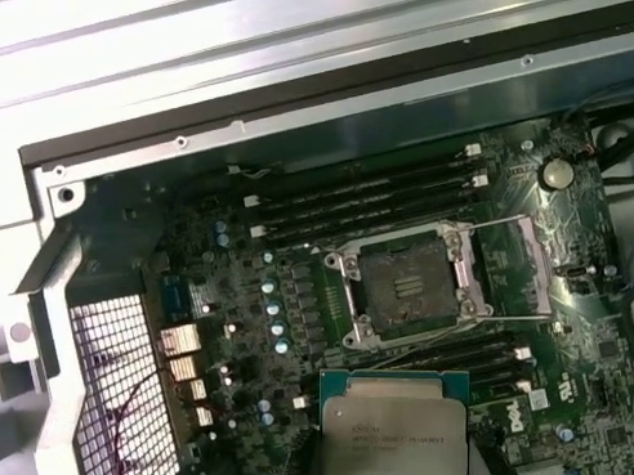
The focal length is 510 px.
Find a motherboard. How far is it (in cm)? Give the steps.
Location: (456, 254)
Endpoints: (171, 369), (614, 305)
Apparent size = sqrt((614 - 171)**2 + (369 - 305)**2) = 448 px
Physical size ~ 29.4 cm
Depth = focal length * physical size / apparent size = 510 * 29.4 / 448 = 33.5 cm
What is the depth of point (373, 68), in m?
0.20
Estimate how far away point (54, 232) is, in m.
0.20
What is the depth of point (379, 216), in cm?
34.6
